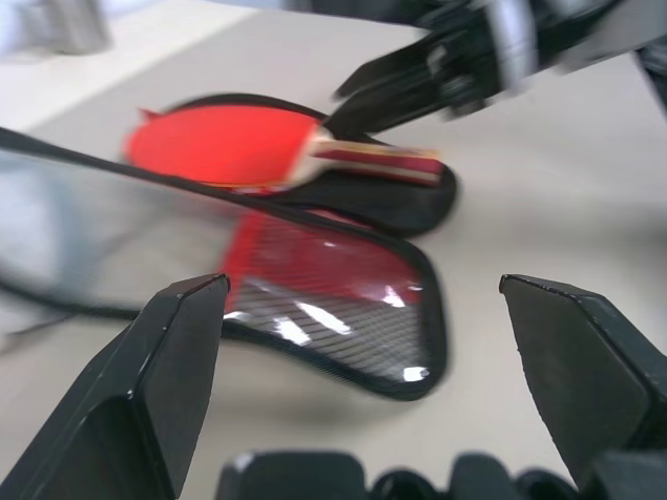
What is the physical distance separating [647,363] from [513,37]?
20.6cm

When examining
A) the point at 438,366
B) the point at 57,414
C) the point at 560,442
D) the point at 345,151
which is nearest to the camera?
the point at 57,414

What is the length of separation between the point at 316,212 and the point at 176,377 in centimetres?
23.5

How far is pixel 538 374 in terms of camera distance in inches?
3.39

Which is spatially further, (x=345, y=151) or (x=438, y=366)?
(x=345, y=151)

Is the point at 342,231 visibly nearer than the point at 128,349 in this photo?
No

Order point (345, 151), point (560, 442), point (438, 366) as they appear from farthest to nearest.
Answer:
point (345, 151) → point (438, 366) → point (560, 442)

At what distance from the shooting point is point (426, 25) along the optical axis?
0.764ft

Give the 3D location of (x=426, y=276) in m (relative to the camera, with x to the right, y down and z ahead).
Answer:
(0.058, 0.017, 0.258)

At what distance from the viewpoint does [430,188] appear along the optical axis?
331mm

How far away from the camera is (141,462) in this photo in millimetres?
62

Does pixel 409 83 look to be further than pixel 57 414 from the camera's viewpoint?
Yes

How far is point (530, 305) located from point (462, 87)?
0.608 ft

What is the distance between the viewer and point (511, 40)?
0.216 metres

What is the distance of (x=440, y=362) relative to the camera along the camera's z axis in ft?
0.713

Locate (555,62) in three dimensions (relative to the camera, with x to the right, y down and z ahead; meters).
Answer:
(0.128, -0.109, 0.237)

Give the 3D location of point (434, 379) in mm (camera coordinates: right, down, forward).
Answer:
(52, 67, 211)

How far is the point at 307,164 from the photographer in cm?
32.8

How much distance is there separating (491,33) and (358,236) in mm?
139

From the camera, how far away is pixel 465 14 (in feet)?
0.721

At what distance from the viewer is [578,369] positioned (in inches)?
2.86

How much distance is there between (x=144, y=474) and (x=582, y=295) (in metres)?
0.082

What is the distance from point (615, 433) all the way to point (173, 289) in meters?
0.081
